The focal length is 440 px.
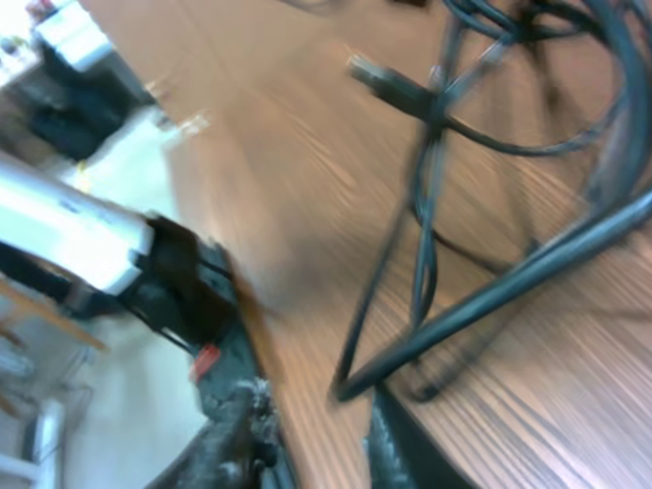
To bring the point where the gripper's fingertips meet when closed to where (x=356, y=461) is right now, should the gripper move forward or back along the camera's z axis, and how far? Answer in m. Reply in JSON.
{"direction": "forward", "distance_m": 0.276}

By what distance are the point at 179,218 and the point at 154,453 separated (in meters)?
1.076

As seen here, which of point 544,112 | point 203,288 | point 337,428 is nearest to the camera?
point 337,428

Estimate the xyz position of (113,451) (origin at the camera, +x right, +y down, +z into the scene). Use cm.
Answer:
(-74.2, 72.3, 152.8)

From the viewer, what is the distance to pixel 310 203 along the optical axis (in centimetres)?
60.7

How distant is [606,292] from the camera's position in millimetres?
369

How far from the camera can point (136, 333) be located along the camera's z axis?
1860 millimetres

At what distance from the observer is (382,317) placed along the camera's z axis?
0.447 meters

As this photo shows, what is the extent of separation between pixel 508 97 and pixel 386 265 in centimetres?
28.6

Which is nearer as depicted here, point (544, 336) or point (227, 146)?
point (544, 336)

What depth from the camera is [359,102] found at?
0.711 meters

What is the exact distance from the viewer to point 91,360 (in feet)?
6.192

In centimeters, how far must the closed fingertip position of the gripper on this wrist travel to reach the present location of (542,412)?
30.7

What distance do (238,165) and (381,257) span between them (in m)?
0.363

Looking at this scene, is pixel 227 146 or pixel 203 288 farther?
pixel 227 146

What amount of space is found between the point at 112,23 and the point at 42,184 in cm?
57.8

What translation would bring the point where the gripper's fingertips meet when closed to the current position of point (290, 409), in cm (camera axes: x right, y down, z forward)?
(-3.4, 12.6, 33.2)

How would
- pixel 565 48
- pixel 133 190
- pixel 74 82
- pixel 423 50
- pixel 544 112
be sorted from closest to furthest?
1. pixel 544 112
2. pixel 565 48
3. pixel 423 50
4. pixel 133 190
5. pixel 74 82

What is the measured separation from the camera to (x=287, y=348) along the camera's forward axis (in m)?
0.473

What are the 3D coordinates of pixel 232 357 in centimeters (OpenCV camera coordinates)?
(-9.7, 11.8, 46.0)

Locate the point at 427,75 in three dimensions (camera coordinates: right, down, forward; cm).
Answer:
(15.6, -26.1, 67.7)

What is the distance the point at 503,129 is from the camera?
1.761 feet

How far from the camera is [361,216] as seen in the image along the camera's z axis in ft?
1.800

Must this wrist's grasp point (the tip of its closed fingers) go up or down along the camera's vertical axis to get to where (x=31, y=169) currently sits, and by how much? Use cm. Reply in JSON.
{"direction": "up", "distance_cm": 9.5}

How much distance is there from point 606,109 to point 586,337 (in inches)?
11.12

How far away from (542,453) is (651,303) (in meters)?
0.149

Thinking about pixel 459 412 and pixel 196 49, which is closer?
pixel 459 412
